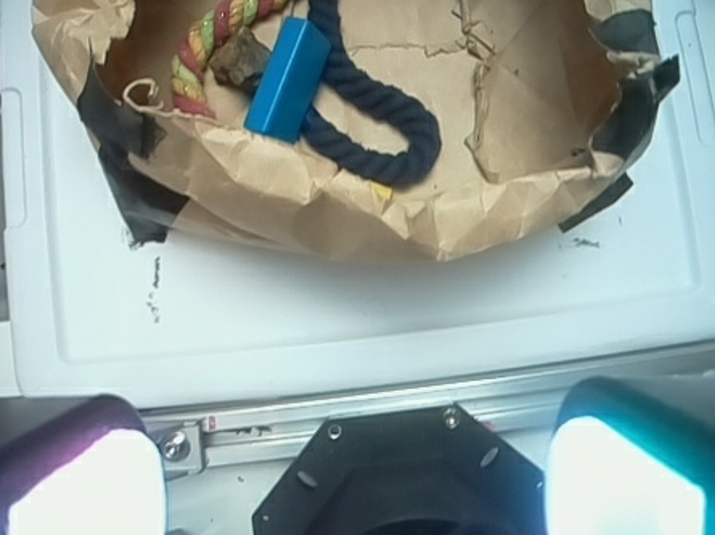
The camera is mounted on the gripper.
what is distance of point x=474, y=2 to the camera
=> 11.7 inches
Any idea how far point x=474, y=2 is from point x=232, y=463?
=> 11.6 inches
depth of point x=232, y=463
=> 11.5 inches
